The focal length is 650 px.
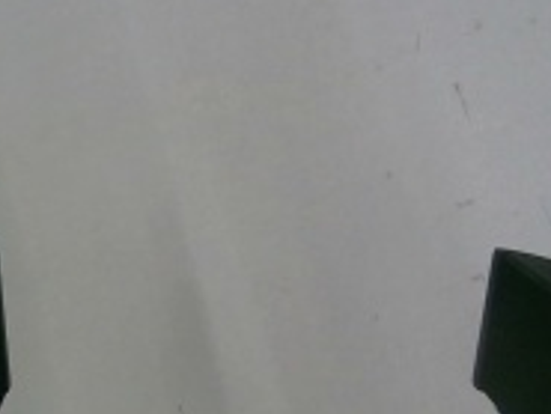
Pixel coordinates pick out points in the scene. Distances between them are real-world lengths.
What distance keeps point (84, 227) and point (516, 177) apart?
0.16 metres

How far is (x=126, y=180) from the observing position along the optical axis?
0.23 m

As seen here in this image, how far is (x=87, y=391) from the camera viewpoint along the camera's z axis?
0.21m

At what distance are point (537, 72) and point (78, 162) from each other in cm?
17.5

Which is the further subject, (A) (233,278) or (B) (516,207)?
(B) (516,207)

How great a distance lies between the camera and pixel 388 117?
249 mm

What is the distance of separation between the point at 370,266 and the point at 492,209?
0.165 feet

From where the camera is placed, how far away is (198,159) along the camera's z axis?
0.763 feet

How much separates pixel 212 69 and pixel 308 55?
0.04 meters

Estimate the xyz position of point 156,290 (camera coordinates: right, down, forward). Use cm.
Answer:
(-4.1, 2.9, 21.9)

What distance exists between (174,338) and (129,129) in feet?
0.25

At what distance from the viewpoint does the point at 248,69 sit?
24.4 centimetres

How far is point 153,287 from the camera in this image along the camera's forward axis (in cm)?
21.9

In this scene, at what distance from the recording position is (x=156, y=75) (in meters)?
0.24

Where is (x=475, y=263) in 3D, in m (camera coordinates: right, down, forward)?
(0.070, 0.021, 0.241)

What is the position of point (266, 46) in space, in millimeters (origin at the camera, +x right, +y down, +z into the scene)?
(-4, -60, 248)

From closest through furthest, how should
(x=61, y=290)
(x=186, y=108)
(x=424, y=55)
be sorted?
(x=61, y=290) < (x=186, y=108) < (x=424, y=55)

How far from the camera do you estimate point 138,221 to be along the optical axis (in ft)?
0.73

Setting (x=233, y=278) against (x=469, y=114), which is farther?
(x=469, y=114)

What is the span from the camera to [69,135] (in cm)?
22.7

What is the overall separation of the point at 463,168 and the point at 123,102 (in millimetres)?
126

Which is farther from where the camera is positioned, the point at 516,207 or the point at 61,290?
the point at 516,207

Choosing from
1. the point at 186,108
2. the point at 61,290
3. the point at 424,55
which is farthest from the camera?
the point at 424,55
